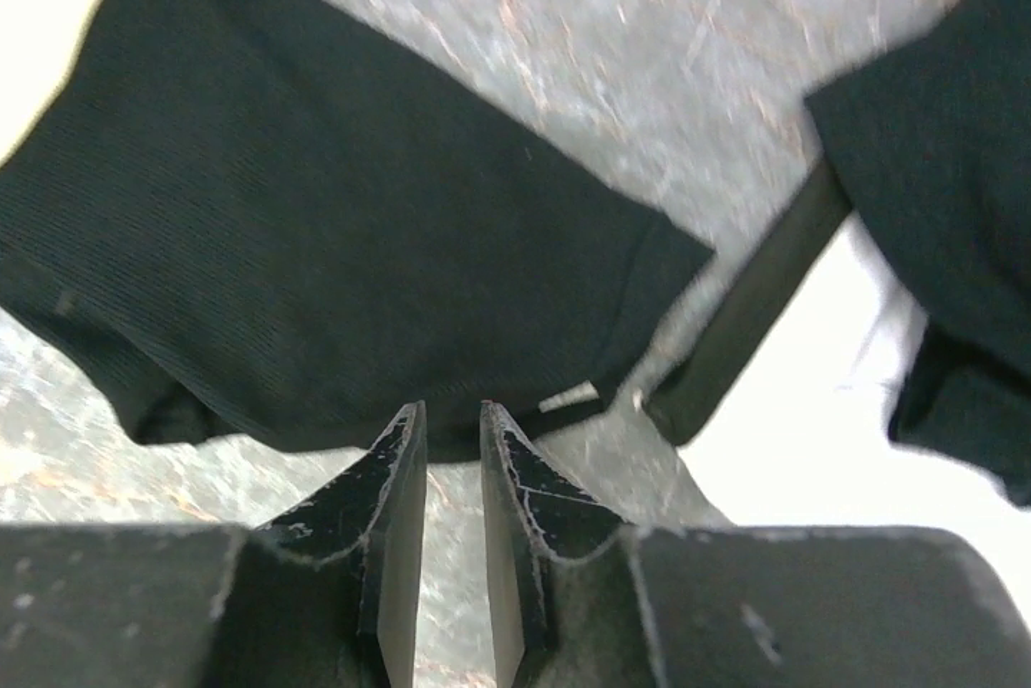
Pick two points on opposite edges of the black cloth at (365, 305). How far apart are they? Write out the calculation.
Actual span ≈ 19.2 cm
Edges: (53, 102), (552, 427)
Span in the image = √((552 - 53)² + (427 - 102)²) = 596 px
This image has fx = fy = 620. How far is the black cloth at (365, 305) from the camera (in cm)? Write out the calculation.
Depth = focal length × actual span / span in the image = 620 × 19.2 / 596 = 20.0 cm
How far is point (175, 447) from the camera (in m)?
0.208
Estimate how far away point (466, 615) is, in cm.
20.4
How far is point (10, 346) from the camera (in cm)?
21.0
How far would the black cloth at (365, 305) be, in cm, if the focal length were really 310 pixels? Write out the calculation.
Depth = focal length × actual span / span in the image = 310 × 19.2 / 596 = 10.0 cm
